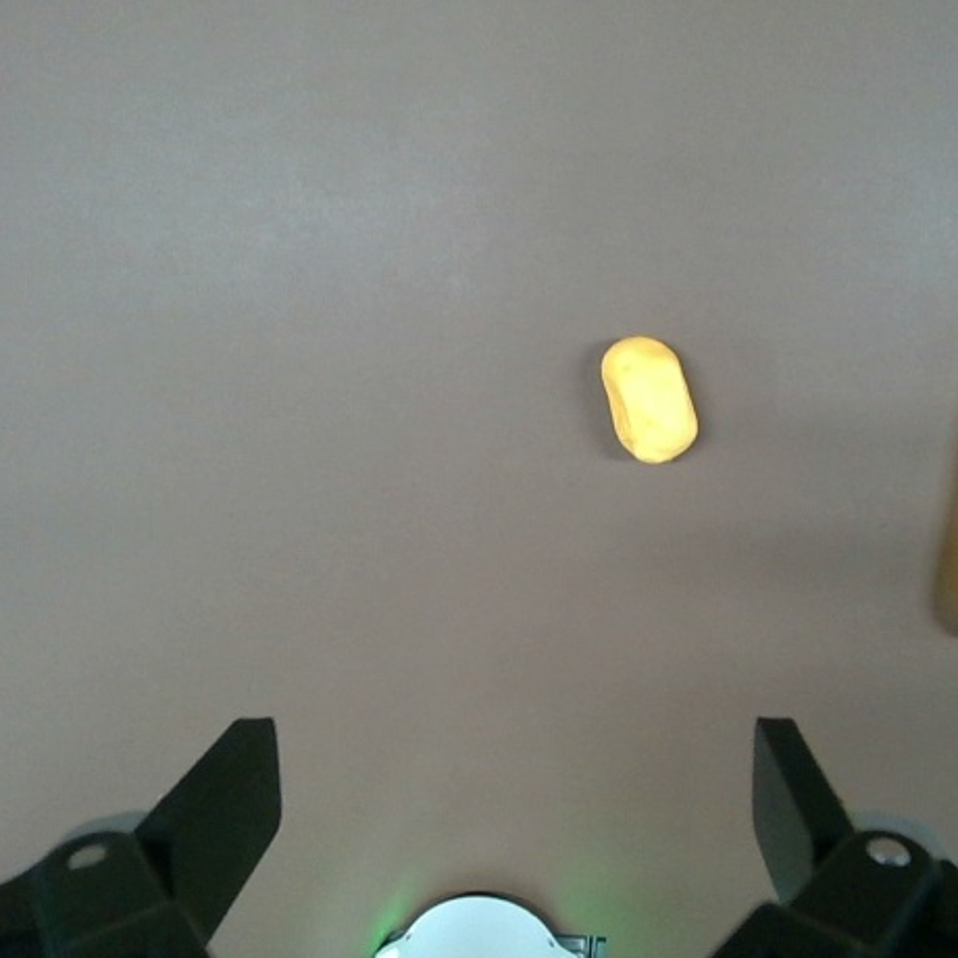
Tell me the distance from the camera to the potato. approximately 553 mm
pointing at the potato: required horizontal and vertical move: right: 64 mm and up: 73 mm
